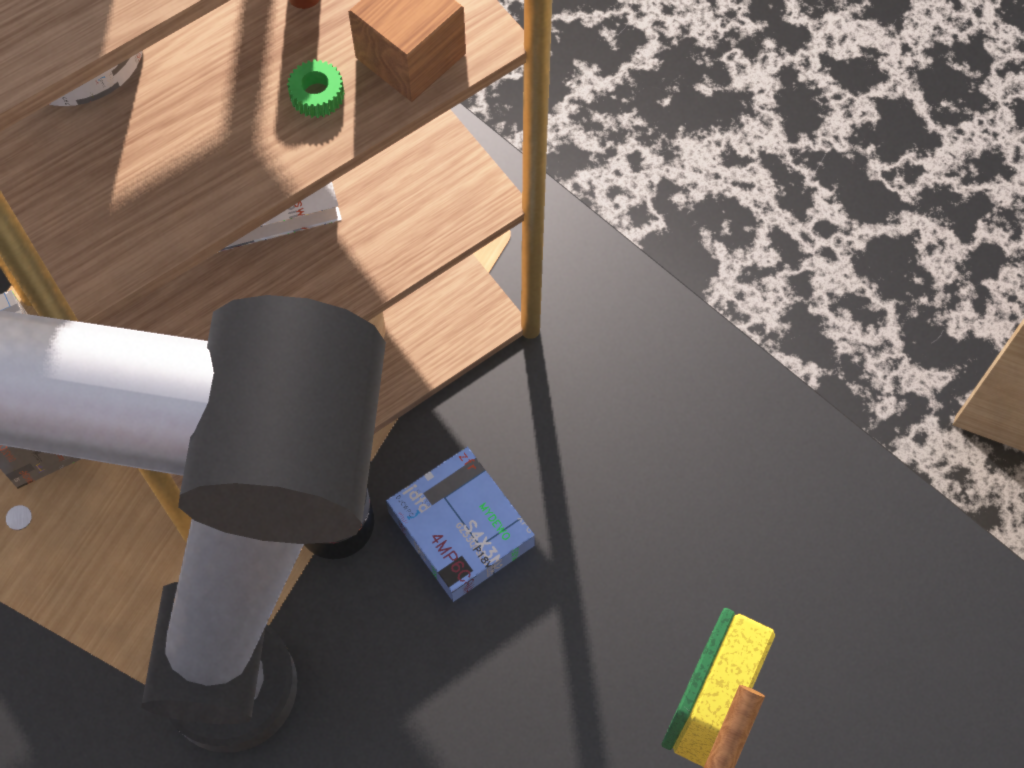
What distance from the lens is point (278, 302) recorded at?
614 mm

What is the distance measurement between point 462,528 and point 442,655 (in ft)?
0.314

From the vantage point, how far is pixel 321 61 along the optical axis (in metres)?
0.881

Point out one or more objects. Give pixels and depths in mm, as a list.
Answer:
- cube [408,40]: 847 mm
- box [460,523]: 1163 mm

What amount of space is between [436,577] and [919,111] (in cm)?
142.9

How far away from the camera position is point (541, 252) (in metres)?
1.126

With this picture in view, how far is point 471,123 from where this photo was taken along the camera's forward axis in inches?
52.66

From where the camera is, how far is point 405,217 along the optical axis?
1.071m

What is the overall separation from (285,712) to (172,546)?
0.538 ft

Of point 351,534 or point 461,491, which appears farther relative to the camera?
point 461,491

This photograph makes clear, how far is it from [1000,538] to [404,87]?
141.4cm

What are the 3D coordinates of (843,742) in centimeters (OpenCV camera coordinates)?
(24.3, 26.2, 112.6)

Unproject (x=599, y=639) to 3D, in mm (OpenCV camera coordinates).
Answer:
(66, 192, 1157)

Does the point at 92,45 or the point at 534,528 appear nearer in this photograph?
the point at 92,45

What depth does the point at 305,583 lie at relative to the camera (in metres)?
1.174

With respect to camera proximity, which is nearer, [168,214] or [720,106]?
[168,214]

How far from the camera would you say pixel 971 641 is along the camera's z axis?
3.792ft

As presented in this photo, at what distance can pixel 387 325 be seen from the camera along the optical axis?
4.092 ft
